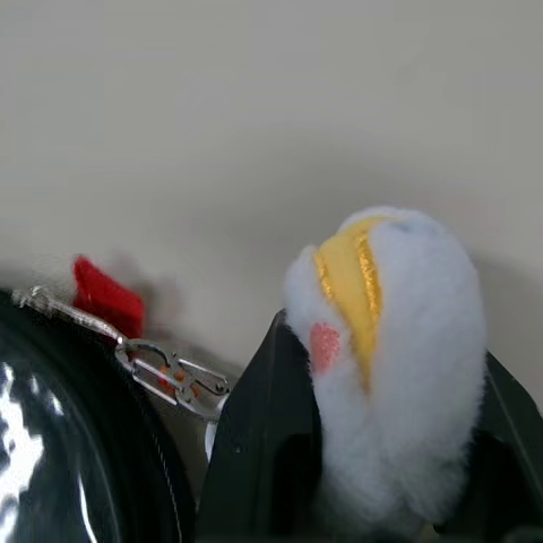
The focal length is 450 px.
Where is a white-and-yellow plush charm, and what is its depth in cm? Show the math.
Location: (385, 313)
Edges: (314, 384), (483, 359)
Span in the image = sqrt((483 - 314)^2 + (384 - 359)^2) = 171 px
Actual span: about 2.4 cm
Distance from the camera = focal length * actual span / span in the image = 450 * 2.4 / 171 = 6.3 cm
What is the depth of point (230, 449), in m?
0.06
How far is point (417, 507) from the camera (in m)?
0.06
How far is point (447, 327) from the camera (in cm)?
6.1
